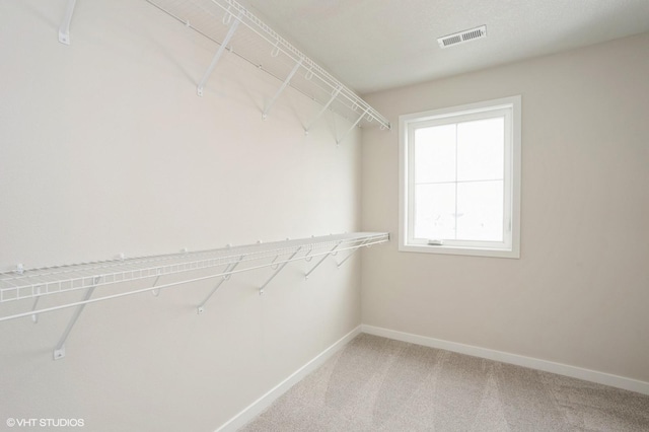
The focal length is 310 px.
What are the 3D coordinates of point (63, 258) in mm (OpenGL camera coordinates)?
(-867, -140, -1028)

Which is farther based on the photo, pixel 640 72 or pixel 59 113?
pixel 640 72

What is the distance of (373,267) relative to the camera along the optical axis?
300 cm

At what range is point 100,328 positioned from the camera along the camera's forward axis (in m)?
1.10

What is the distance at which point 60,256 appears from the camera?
102 centimetres

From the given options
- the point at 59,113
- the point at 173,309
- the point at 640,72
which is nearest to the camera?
the point at 59,113

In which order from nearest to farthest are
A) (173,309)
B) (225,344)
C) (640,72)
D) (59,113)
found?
(59,113), (173,309), (225,344), (640,72)

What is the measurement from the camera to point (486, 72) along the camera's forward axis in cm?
247

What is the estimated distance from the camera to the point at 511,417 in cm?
179

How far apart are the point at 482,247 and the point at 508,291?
0.38 metres

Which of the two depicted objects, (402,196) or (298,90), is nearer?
(298,90)

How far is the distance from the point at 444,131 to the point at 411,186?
561 mm

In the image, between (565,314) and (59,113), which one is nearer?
(59,113)

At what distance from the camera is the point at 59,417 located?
1.00 meters

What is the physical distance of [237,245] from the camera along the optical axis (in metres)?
1.65

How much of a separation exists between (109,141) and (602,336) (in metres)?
3.08

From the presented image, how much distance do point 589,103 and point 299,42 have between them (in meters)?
2.04

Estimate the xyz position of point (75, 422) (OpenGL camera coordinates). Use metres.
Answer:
(-0.83, -0.69, -1.04)

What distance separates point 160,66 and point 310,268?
5.01 feet

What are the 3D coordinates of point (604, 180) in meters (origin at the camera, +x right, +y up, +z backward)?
(1.91, 0.24, -2.11)

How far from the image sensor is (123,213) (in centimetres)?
118

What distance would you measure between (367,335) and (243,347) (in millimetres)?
1589

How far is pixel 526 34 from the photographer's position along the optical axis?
1.98 metres
